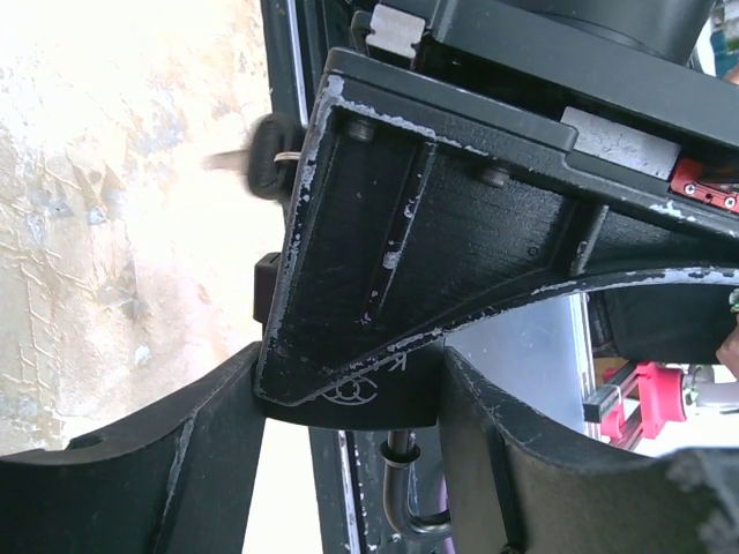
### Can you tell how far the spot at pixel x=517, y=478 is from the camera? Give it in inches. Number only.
2.5

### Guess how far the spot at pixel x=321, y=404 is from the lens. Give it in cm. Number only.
12.7

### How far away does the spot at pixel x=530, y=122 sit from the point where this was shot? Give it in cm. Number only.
8.3

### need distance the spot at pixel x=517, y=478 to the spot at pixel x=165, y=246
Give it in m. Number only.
0.246

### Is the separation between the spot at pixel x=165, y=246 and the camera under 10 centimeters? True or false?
False.

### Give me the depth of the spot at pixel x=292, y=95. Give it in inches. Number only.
13.4

